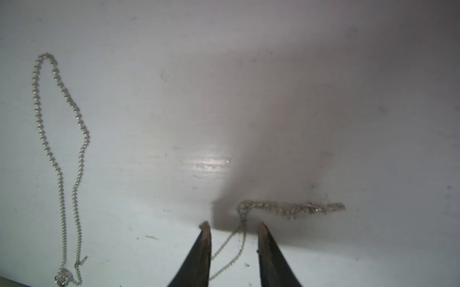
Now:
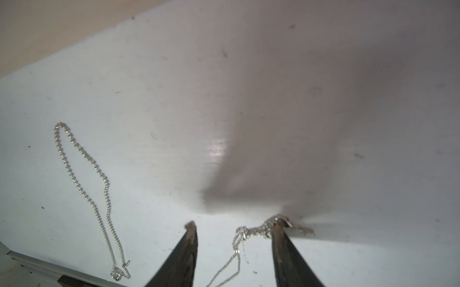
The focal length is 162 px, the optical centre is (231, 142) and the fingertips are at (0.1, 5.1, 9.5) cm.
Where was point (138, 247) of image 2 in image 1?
[104, 235]
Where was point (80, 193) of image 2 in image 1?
[44, 154]
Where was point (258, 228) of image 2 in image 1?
[268, 201]
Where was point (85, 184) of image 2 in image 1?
[56, 143]
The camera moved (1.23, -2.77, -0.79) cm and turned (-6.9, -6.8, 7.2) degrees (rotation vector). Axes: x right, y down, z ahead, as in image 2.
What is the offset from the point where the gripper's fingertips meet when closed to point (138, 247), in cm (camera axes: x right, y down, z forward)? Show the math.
Match in image 1: (104, 235)
Lens distortion: small
With the camera's turn undone = (104, 235) rotated by (6.9, 6.8, -7.2) degrees = (148, 217)
Shift in y = 217 - 247 = -30 px
Pixels from centre = 217 - 142 = 75 px
Depth = (focal length * move down - pixels from centre * move ahead) / shift = (162 * (-2.77) - 75 * (-0.79)) / (-30) = (-448.74 - (-59.25)) / (-30) = -389.49 / (-30) = 13.0 cm
Right of the camera ≈ -7.5 cm
Down from the camera ≈ 7.9 cm
From the fingertips = (right, down, depth) - fingertips = (-7.5, 7.9, 13.0) - (0.1, 5.1, 9.5) = (-7.6, 2.8, 3.5) cm
Between the fingers? no
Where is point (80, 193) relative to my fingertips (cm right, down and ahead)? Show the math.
Match in image 1: (44, 154)
Lens distortion: small
With the camera's turn undone = (44, 154) rotated by (6.9, 6.8, -7.2) degrees = (86, 154)
Shift in y = 154 - 193 = -39 px
Pixels from centre = 154 - 142 = 12 px
Depth = (focal length * move down - pixels from centre * move ahead) / shift = (162 * (-2.77) - 12 * (-0.79)) / (-39) = (-448.74 - (-9.48)) / (-39) = -439.26 / (-39) = 11.3 cm
Right of the camera ≈ -10.6 cm
Down from the camera ≈ 3.3 cm
From the fingertips = (right, down, depth) - fingertips = (-10.6, 3.3, 11.3) - (0.1, 5.1, 9.5) = (-10.7, -1.8, 1.8) cm
Between the fingers? no
